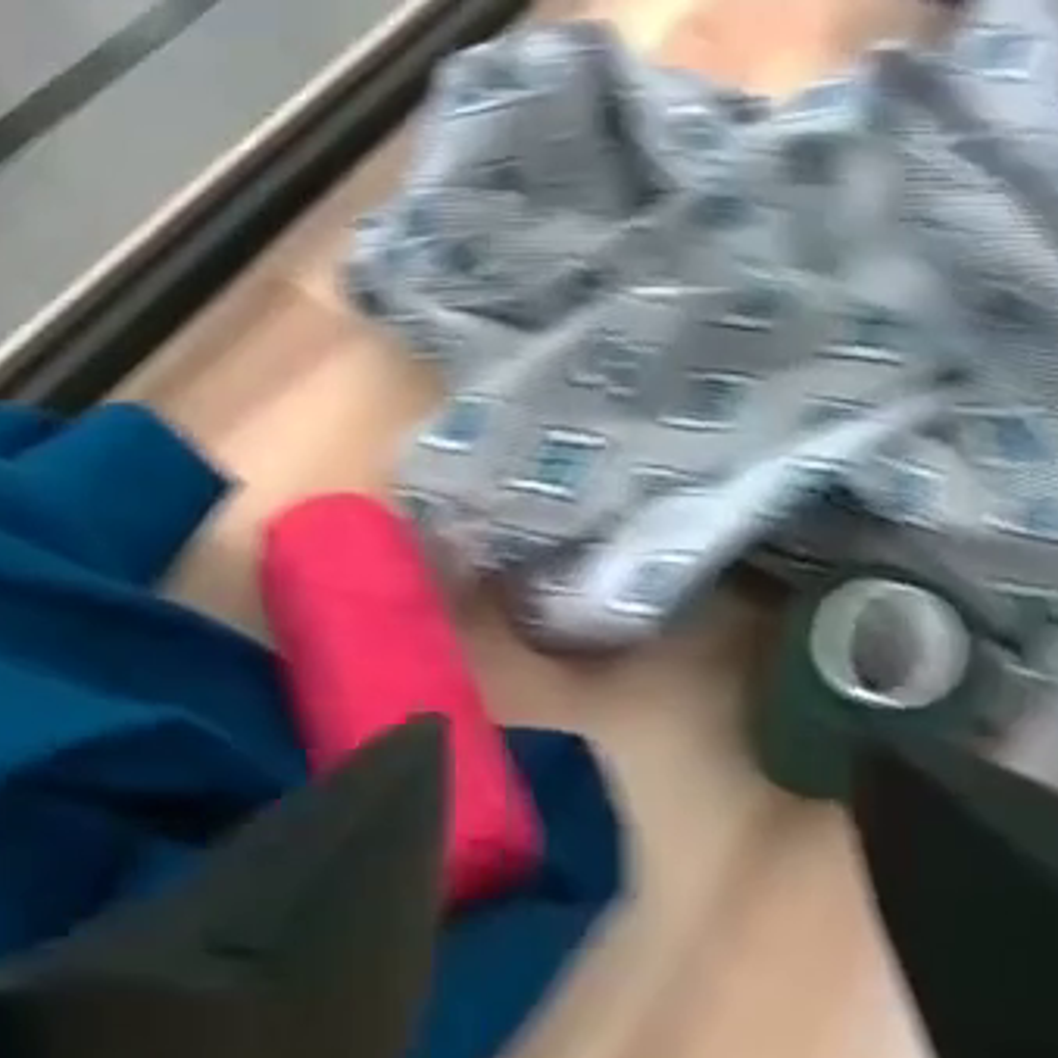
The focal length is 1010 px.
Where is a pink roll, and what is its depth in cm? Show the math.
Location: (388, 675)
Opposite edges: (302, 738), (465, 669)
Apparent size = sqrt((465 - 302)**2 + (738 - 669)**2) = 177 px
True size ~ 4.2 cm
Depth = focal length * true size / apparent size = 1010 * 4.2 / 177 = 24.0 cm
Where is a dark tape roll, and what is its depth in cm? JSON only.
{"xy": [884, 653], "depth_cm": 23.3}
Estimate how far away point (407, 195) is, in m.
0.292
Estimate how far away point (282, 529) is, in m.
0.258
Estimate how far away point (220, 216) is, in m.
0.334
